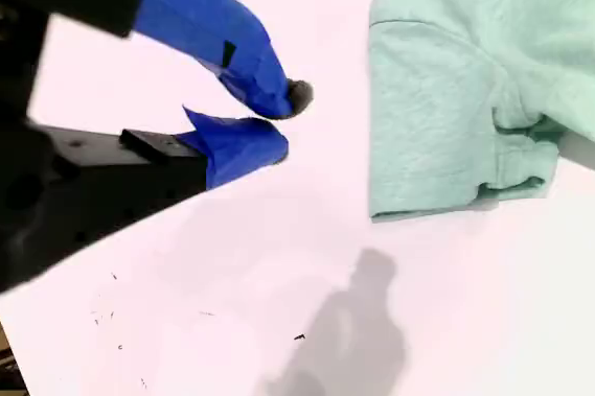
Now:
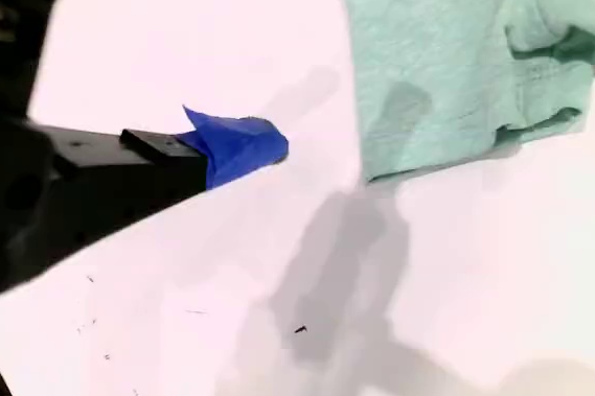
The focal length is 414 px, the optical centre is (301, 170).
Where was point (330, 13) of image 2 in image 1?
[356, 71]
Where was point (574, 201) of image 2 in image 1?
[536, 252]
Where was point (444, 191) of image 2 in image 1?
[434, 232]
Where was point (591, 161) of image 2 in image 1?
[551, 222]
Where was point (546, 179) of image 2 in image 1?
[516, 232]
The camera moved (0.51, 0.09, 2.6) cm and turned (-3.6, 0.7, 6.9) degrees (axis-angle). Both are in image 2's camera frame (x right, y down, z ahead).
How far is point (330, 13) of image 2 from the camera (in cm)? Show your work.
In image 1: (356, 71)
Lens distortion: small
Corrected for the turn = (356, 71) rotated by (3.6, -0.7, -6.9) degrees = (338, 38)
Disparity in y = 38 - 13 = 25 px
Pixels from centre = 38 - 170 = -132 px
Depth = (focal length · move down - pixels from centre · move ahead) / disparity = (414 · 0.09 - (-132) · 2.6) / 25 = (37.26 - (-343.2)) / 25 = 380.46 / 25 = 15.2 cm
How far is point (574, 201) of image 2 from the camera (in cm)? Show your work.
In image 1: (536, 252)
Lens distortion: small
Corrected for the turn = (536, 252) rotated by (3.6, -0.7, -6.9) degrees = (534, 197)
Disparity in x = 534 - 574 = -40 px
Pixels from centre = 534 - 301 = 233 px
Depth = (focal length · move right - pixels from centre · move ahead) / disparity = (414 · 0.51 - 233 · 2.6) / (-40) = (211.14 - 605.8) / (-40) = -394.66 / (-40) = 9.9 cm
